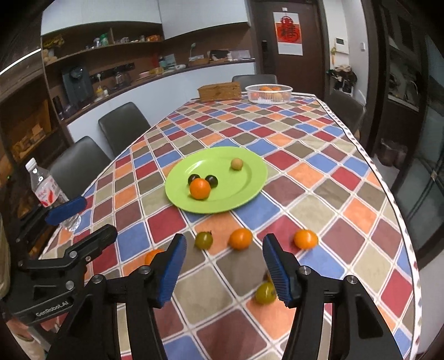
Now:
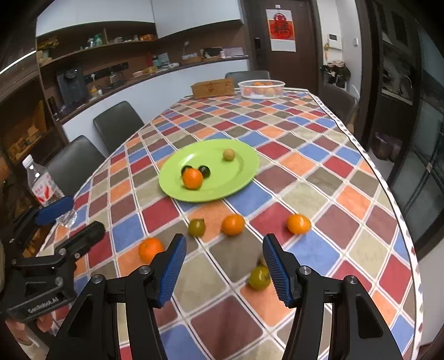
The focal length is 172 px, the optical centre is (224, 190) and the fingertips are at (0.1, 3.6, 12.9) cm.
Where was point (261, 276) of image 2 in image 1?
[267, 292]
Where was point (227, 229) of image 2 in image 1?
[234, 243]
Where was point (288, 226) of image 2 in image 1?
[295, 241]
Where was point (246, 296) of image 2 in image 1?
[251, 310]
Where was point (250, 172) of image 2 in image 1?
[258, 183]
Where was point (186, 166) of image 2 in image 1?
[193, 174]
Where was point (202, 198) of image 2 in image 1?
[210, 210]
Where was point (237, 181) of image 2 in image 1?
[246, 192]
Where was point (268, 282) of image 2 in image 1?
[274, 297]
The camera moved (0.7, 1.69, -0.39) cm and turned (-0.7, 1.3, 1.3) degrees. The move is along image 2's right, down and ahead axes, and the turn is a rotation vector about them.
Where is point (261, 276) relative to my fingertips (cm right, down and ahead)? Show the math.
Match in image 1: (267, 292)
Lens distortion: too large to triangulate
Depth by eye ~ 17.8 cm
Right of the camera ~ 4.3 cm
Down from the camera ~ 10.0 cm
From the fingertips = (right, down, depth) - fingertips = (4.3, 10.0, 17.8) - (0.1, 3.6, 12.9) = (4.2, 6.4, 4.9) cm
If I closed now, would that point be between the fingertips? no
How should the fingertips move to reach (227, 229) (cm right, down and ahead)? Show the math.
Match in image 1: (234, 243)
Lens distortion: too large to triangulate
Depth by eye ~ 23.9 cm
Right of the camera = (x - centre x) * depth / focal length = (227 - 224) * 23.9 / 172 = 0.4 cm
Down from the camera = (y - centre y) * depth / focal length = (229 - 190) * 23.9 / 172 = 5.4 cm
From the fingertips = (right, down, depth) - fingertips = (0.4, 5.4, 23.9) - (0.1, 3.6, 12.9) = (0.3, 1.8, 11.0) cm
If I closed now, would that point be between the fingertips? no
